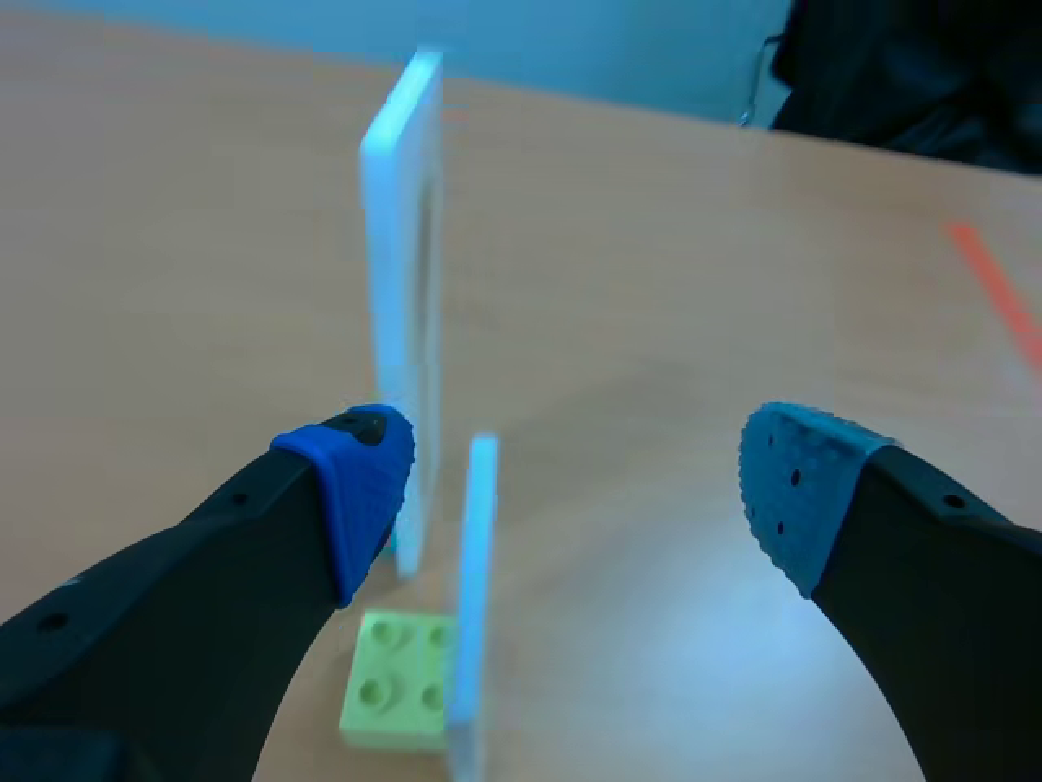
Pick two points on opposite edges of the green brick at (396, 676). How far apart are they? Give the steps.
Real size ≈ 3.6 cm
Endpoints: (391, 749), (402, 611)
Size in pixels = sqrt((402 - 391)^2 + (749 - 611)^2) = 138 px
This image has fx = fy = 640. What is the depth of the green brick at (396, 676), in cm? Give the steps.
Distance from the camera = focal length * real size / size in pixels = 640 * 3.6 / 138 = 16.7 cm
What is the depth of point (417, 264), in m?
0.134
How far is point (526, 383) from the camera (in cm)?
27.0
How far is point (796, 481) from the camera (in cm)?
11.7
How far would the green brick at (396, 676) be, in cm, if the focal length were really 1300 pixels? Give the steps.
Distance from the camera = focal length * real size / size in pixels = 1300 * 3.6 / 138 = 33.9 cm
